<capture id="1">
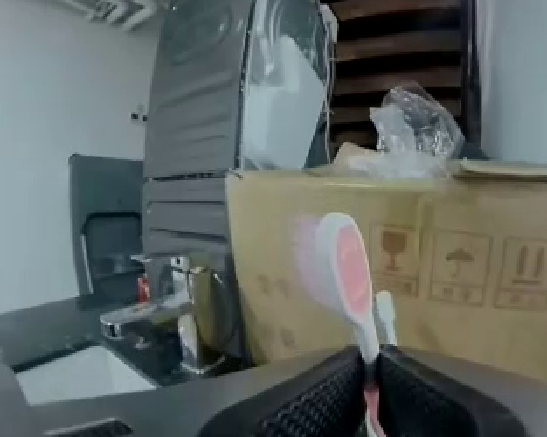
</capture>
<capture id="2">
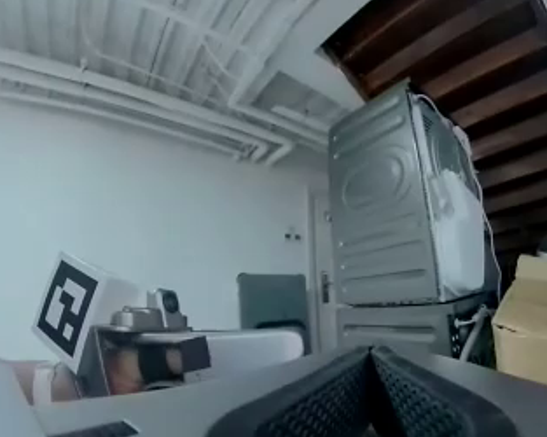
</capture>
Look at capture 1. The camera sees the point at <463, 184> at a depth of 17.3cm.
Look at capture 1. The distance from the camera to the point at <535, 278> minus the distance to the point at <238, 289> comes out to -25.4cm.
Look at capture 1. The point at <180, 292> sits 37.4cm from the camera.
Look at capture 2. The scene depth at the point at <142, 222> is 226.0cm.
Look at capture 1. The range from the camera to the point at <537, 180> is 13.2cm.
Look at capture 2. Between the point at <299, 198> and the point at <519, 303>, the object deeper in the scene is the point at <299, 198>.
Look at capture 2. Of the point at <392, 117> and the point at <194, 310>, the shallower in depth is the point at <392, 117>.
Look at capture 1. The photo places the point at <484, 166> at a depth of 15.6cm.
